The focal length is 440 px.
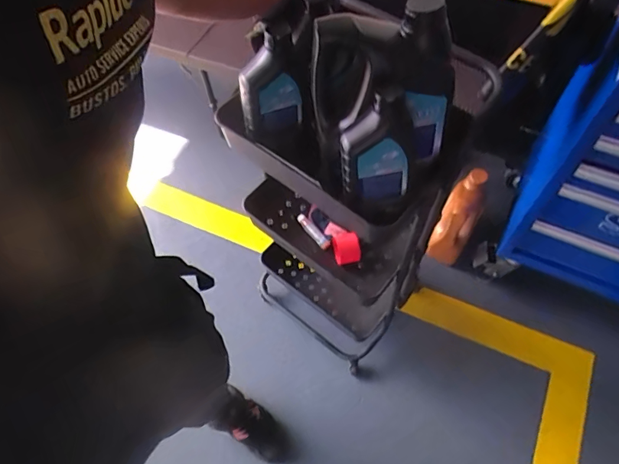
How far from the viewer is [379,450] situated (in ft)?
3.96

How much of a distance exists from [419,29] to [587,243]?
0.76 m

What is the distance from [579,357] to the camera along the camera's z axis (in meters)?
1.22

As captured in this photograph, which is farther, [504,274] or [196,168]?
[196,168]

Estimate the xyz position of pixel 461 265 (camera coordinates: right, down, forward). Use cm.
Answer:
(48.3, 10.8, 139.9)

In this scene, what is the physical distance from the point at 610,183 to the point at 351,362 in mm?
784

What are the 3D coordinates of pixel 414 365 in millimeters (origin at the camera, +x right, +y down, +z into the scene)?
(312, 399, 1309)

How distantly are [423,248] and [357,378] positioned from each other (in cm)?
50.3

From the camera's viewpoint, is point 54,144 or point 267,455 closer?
point 54,144

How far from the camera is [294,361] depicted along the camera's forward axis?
1322 mm

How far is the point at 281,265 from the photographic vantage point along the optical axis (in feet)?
4.48

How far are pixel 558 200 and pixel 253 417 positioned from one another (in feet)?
3.09

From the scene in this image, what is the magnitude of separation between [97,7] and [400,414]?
124.9cm

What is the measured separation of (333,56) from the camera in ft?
2.26

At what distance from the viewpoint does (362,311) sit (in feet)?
4.01

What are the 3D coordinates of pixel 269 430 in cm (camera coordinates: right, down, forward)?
(-10.8, 53.2, 117.9)

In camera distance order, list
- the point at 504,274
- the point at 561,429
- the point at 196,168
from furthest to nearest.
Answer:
the point at 196,168 > the point at 504,274 > the point at 561,429

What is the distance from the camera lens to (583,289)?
117.1cm

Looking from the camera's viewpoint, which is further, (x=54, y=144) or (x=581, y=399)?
(x=581, y=399)

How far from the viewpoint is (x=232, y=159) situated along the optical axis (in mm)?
1595

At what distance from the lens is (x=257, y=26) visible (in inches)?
30.28

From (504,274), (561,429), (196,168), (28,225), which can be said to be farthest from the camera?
(196,168)

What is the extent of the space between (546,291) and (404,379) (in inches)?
18.57
